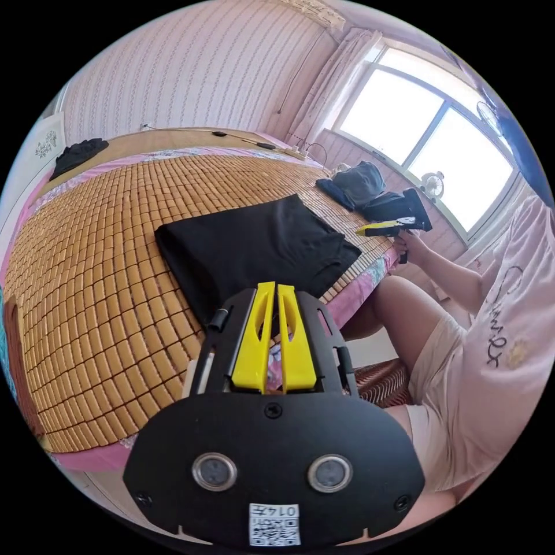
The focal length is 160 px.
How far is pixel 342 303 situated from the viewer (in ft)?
1.21

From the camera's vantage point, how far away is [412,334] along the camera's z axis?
1.183 feet

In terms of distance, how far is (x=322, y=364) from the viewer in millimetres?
66

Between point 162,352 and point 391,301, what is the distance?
59.6 cm

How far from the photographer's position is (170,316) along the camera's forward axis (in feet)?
0.69

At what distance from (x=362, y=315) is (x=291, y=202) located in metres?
0.48

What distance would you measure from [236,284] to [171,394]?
0.20m

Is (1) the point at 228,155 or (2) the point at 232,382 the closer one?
(2) the point at 232,382

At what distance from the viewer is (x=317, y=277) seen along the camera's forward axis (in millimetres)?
369

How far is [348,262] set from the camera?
1.497 ft

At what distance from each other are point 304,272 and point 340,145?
6.520 ft

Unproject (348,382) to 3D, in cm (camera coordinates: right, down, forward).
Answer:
(3.0, 4.3, 6.0)

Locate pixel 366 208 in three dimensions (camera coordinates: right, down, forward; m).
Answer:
(0.468, -0.401, 0.753)

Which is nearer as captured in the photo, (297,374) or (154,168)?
(297,374)

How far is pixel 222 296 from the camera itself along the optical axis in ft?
0.83

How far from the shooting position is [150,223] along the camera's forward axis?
0.28 metres

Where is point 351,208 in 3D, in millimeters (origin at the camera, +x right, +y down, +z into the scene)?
(362, -378, 733)

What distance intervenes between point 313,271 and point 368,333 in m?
0.41

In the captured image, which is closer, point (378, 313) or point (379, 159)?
point (378, 313)

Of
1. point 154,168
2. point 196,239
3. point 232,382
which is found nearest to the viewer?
point 232,382

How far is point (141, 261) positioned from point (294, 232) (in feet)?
1.22

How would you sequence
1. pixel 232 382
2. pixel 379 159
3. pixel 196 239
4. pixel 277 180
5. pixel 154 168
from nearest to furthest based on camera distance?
pixel 232 382
pixel 196 239
pixel 154 168
pixel 277 180
pixel 379 159

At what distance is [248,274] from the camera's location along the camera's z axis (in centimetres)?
30.8
